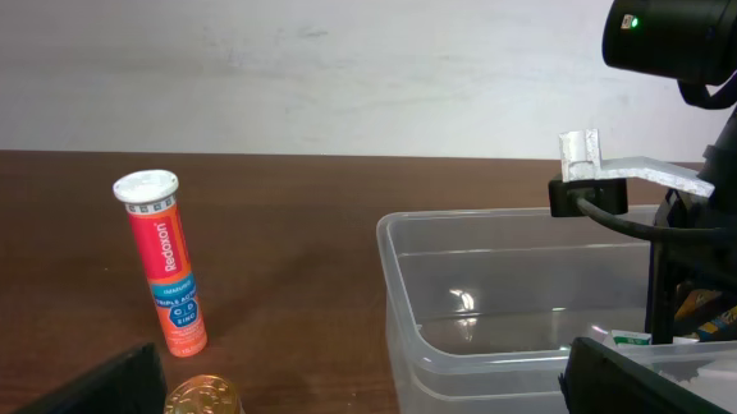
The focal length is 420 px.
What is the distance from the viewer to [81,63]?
0.552 meters

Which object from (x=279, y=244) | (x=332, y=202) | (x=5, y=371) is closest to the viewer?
(x=5, y=371)

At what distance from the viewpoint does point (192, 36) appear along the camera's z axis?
543 mm

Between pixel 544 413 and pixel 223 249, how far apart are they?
31.5 centimetres

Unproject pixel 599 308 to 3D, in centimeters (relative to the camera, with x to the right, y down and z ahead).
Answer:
(20.2, 8.9, 35.8)

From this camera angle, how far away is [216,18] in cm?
53.5

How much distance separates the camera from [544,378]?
216 mm

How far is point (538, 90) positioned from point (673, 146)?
0.254 m

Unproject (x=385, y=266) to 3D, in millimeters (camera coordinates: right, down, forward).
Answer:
(11, 37, 256)

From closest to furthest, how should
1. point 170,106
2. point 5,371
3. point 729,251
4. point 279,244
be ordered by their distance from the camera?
point 729,251, point 5,371, point 279,244, point 170,106

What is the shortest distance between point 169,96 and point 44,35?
162 mm

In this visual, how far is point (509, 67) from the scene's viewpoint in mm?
582

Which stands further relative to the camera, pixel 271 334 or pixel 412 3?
pixel 412 3

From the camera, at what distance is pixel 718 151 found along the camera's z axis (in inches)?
8.09

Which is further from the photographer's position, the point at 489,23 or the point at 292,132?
the point at 292,132

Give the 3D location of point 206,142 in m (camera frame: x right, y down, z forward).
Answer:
(-0.238, -0.095, 0.613)

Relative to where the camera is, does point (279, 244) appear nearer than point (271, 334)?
No

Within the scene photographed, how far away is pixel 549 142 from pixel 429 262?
1.363 ft

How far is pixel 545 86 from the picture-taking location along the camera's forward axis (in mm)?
596

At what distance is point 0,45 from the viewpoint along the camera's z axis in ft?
1.763

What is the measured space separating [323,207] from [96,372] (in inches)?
16.48

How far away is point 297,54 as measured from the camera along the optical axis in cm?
56.1

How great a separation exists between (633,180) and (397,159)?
0.340m
